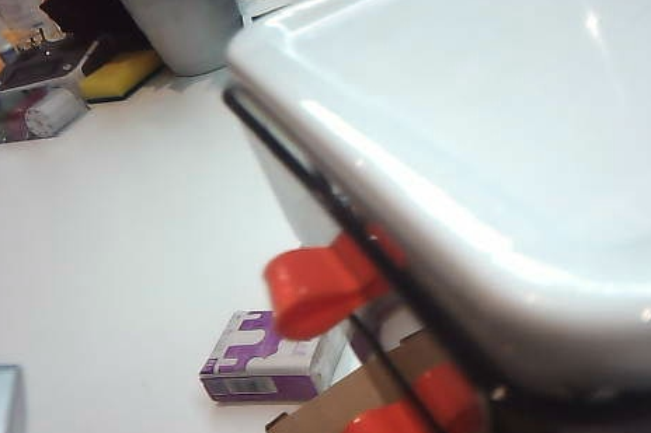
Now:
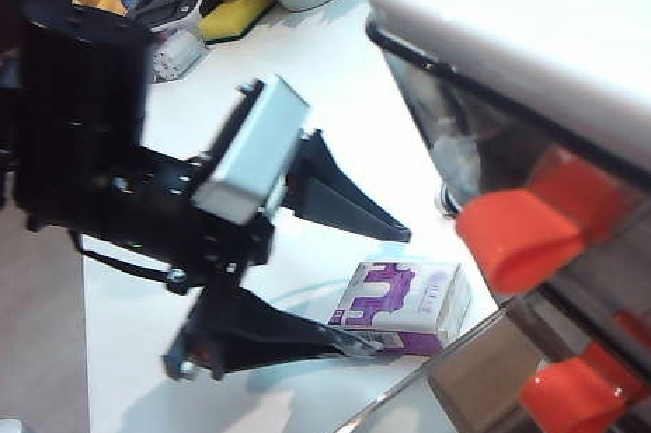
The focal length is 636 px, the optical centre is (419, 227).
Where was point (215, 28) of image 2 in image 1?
[97, 88]
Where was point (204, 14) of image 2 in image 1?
[86, 74]
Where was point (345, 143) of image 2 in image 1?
[221, 209]
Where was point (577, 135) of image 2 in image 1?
moved
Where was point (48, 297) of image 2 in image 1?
out of view
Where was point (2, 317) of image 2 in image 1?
out of view
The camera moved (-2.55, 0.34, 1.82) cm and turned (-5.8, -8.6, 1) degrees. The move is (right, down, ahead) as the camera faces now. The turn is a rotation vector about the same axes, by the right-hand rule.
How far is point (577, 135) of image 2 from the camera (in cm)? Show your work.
Same point in image 1: it moved, so can't triangulate
Estimated depth: about 8.4 cm
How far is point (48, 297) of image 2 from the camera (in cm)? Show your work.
Same point in image 1: out of view, so can't triangulate
Estimated depth: about 202.4 cm
